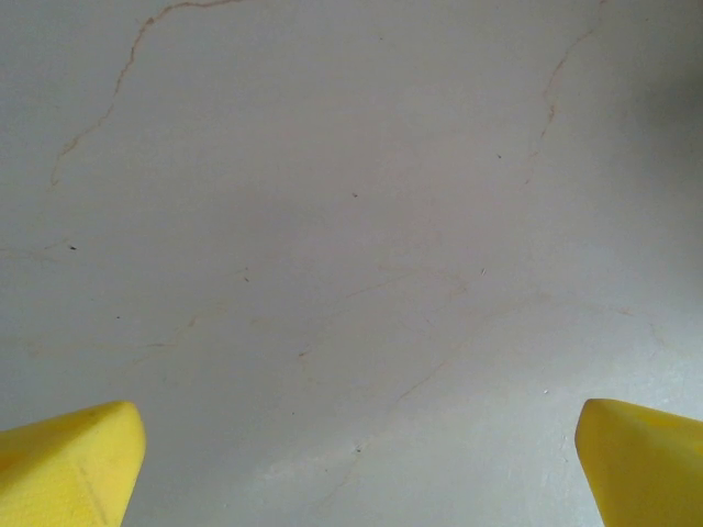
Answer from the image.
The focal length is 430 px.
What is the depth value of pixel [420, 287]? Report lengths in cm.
~17.3 cm.
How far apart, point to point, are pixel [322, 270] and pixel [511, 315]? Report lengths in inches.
~3.3 in.
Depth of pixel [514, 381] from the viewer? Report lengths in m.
~0.187 m.
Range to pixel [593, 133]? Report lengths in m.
~0.184 m.
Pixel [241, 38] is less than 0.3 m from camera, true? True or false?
True.
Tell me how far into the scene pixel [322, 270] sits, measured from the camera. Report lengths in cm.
~16.4 cm.
